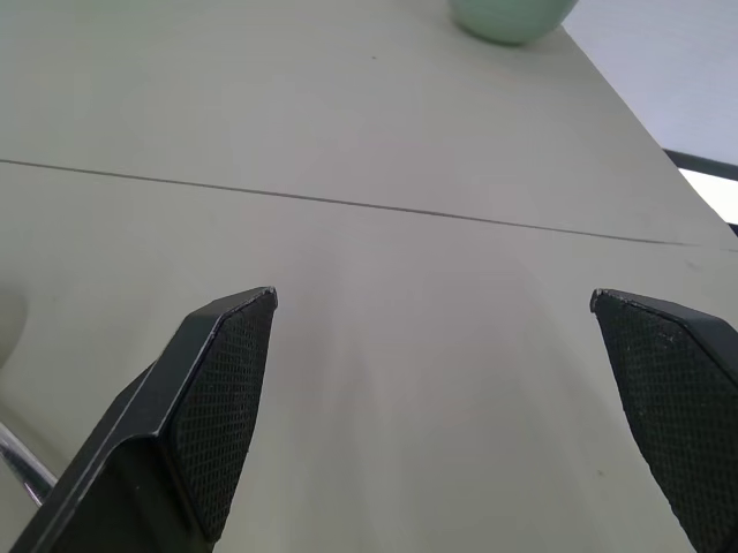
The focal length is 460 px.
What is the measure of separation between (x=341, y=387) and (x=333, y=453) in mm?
26

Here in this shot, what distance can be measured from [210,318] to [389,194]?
19.1 cm

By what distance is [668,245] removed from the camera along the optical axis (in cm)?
27.8

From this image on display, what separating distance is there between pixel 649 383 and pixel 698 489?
0.018m

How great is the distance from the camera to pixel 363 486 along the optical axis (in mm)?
132

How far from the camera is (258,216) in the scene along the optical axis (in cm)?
22.1

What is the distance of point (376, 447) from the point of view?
145 millimetres

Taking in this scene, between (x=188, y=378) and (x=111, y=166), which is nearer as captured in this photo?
(x=188, y=378)

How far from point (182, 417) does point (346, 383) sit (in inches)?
4.15

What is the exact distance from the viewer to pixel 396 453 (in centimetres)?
14.5

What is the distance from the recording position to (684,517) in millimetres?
70

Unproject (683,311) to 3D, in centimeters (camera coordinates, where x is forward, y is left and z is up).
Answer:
(7.9, -5.6, -0.6)

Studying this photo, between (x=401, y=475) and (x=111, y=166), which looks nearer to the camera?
(x=401, y=475)

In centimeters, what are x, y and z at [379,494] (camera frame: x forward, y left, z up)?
(13.1, -0.5, -6.3)

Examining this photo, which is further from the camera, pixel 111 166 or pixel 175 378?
pixel 111 166

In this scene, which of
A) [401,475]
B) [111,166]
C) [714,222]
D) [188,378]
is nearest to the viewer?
[188,378]

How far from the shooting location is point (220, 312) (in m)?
0.079

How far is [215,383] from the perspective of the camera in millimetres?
69

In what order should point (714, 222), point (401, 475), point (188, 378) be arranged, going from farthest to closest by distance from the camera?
1. point (714, 222)
2. point (401, 475)
3. point (188, 378)

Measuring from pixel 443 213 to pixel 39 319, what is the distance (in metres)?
0.191

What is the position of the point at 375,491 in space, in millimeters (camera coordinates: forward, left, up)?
(132, -3, -63)

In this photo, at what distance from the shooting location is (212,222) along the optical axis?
0.211m

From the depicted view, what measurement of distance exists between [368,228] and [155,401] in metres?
0.178
